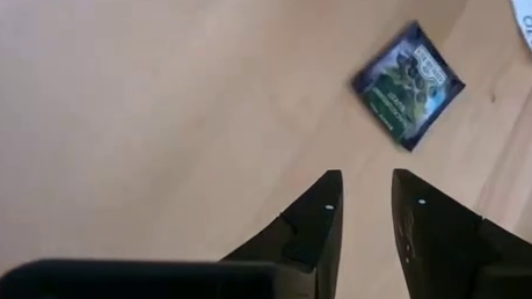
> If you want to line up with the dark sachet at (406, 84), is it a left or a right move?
From what I can see, right.
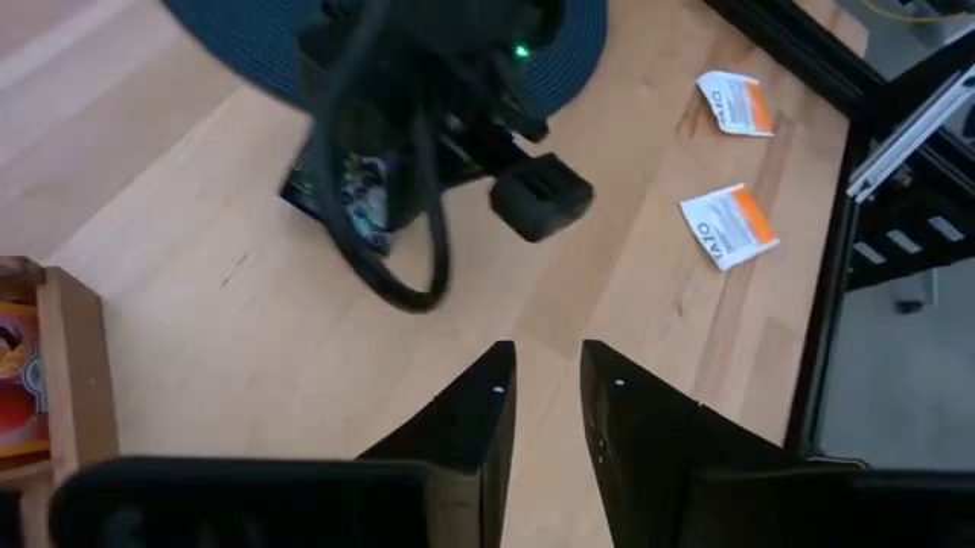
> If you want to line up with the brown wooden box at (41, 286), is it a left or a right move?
From what I can see, left.
